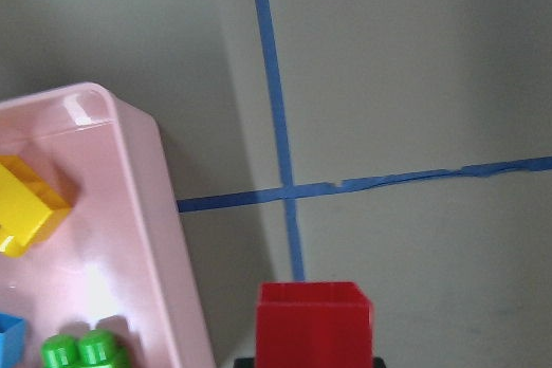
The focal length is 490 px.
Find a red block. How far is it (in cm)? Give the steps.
Location: (315, 326)
Endpoints: (255, 361), (371, 361)
Size in pixels = 371 - 255 = 116 px
True size ≈ 3.1 cm
Distance = focal length × true size / size in pixels = 490 × 3.1 / 116 = 13.1 cm
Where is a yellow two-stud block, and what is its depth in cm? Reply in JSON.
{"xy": [10, 197], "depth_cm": 36.6}
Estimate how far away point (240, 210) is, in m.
0.38
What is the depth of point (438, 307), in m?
0.38
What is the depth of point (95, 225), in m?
0.39
